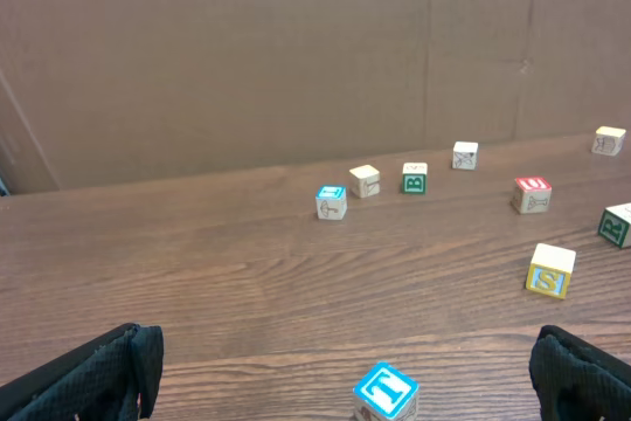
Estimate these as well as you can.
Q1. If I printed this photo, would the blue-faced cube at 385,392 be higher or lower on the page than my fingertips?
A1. In the photo, the blue-faced cube at 385,392 appears lower than the fingertips.

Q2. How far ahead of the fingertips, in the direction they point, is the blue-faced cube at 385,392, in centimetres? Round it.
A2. Something like 9 cm.

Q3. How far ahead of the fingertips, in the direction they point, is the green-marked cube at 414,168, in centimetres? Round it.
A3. Something like 40 cm.

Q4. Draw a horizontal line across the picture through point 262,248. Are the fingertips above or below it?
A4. The fingertips appear below point 262,248 in the picture.

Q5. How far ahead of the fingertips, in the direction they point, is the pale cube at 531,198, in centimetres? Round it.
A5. Something like 32 cm.

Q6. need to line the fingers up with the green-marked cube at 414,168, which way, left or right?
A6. It's right for the green-marked cube at 414,168.

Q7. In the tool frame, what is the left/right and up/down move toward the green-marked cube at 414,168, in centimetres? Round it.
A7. It's 11 cm right and 10 cm down.

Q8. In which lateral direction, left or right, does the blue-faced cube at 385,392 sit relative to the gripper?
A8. Right, that's it.

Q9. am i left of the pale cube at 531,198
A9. yep

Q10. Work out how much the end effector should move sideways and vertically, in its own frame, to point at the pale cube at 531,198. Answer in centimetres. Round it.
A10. Move the gripper 22 cm right and 10 cm down.

